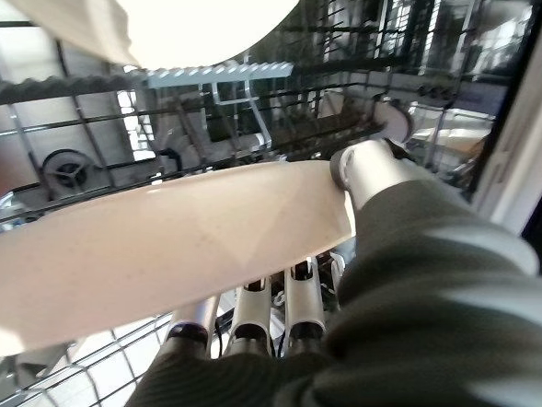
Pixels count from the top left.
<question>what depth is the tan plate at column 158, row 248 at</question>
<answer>89 millimetres</answer>
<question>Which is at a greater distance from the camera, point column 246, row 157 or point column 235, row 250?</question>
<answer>point column 246, row 157</answer>
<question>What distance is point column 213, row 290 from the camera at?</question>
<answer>90 millimetres</answer>
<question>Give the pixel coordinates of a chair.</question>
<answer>I don't see the chair anywhere in the frame.</answer>
